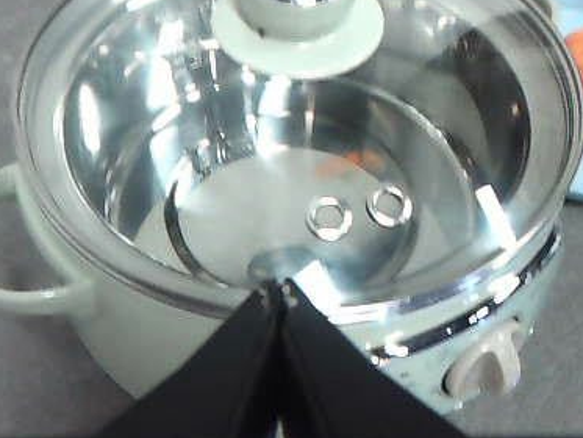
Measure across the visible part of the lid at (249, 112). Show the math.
Real size: about 23.4 cm
Opposite edges: (18, 97), (582, 134)
Size in pixels = sqrt((582 - 18)^2 + (134 - 97)^2) = 565 px
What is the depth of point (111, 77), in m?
0.352
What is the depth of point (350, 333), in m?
0.233
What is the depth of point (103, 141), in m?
0.343
